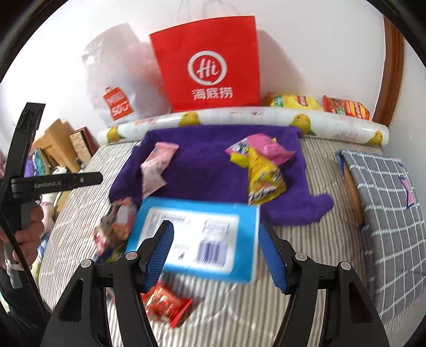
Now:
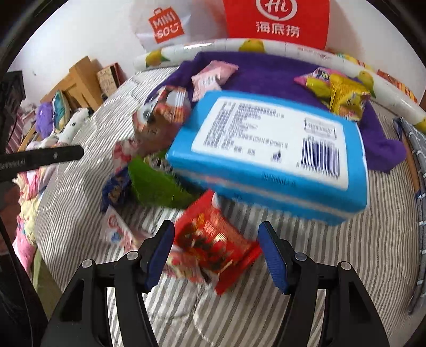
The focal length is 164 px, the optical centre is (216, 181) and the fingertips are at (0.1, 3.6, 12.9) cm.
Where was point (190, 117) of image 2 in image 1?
[134, 227]
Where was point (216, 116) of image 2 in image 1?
[148, 227]
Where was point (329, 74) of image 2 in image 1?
[249, 146]
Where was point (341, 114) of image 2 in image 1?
[256, 189]
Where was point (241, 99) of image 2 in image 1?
[165, 208]
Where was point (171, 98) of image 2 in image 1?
[120, 214]
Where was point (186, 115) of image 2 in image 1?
[131, 225]
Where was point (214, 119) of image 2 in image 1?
[147, 230]
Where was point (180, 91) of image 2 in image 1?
[126, 205]
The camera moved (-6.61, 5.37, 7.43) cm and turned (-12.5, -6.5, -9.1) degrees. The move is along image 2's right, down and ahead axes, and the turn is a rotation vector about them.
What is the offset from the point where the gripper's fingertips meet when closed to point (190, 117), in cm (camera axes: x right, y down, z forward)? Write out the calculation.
Match in image 1: (134, 227)
Lens distortion: too large to triangulate
Depth by eye ≈ 12.9 cm
Right of the camera ≈ -2.2 cm
Down from the camera ≈ -5.3 cm
From the fingertips = (right, down, depth) − fingertips = (-2.2, -5.3, 12.9) − (0.1, 3.6, 12.9) = (-2.3, -8.9, 0.0) cm
Is that point where the fingertips would close? no
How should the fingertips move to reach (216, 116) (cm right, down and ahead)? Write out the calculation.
Match in image 1: (148, 227)
Lens distortion: too large to triangulate
Depth by eye ≈ 12.4 cm
Right of the camera ≈ 0.0 cm
Down from the camera ≈ -5.2 cm
From the fingertips = (right, down, depth) − fingertips = (0.0, -5.2, 12.4) − (0.1, 3.6, 12.9) = (-0.1, -8.8, -0.5) cm
Is that point where the fingertips would close? no
